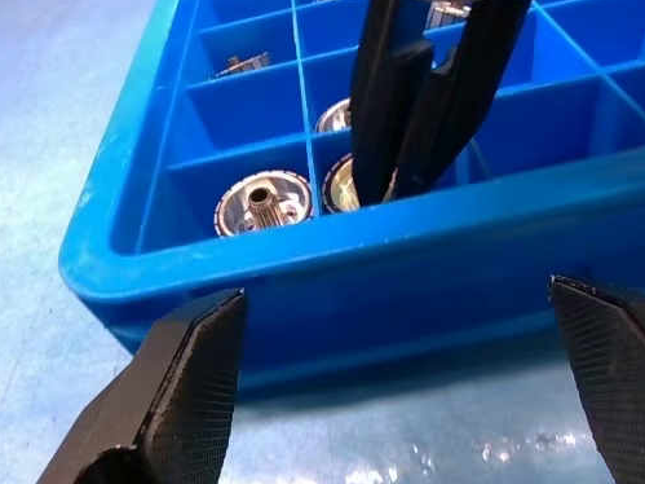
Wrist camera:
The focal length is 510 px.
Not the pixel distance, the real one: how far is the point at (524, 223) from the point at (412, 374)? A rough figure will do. Approx. 6cm
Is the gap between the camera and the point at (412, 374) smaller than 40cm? Yes
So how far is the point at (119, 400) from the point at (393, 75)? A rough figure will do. Approx. 10cm
